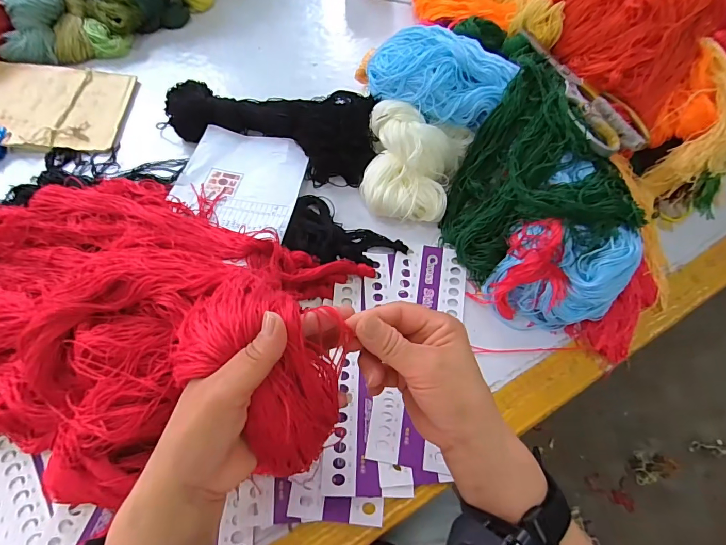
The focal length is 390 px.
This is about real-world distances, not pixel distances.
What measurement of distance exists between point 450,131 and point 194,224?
33.0 cm

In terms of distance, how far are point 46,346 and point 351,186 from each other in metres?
0.36

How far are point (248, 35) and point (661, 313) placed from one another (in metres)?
0.72

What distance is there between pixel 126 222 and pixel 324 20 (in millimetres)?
488

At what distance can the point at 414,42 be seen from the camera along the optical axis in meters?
0.48

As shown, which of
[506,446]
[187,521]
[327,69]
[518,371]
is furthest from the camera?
[327,69]

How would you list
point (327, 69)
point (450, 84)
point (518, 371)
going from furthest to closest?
point (327, 69)
point (450, 84)
point (518, 371)

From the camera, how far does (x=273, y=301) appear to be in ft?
0.79

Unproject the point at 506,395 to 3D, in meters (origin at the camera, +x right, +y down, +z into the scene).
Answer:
(0.148, 0.127, 0.401)

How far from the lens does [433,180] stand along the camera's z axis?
492 mm

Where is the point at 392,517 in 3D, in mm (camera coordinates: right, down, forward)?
(27, 222, 351)

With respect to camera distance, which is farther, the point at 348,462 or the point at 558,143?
the point at 558,143

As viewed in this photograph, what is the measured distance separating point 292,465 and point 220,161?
15.67 inches

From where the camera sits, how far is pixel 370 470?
36.3cm

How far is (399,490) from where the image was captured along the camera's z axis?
14.15 inches

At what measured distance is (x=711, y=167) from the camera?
0.46 meters

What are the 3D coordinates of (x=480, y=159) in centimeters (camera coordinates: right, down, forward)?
(14.2, -13.7, 46.9)

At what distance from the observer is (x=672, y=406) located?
1.12 m

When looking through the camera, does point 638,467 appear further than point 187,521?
Yes

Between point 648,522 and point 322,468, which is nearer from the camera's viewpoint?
point 322,468

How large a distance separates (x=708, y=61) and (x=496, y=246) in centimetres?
35.6

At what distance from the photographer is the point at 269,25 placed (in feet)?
2.18

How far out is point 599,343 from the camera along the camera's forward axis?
415 millimetres
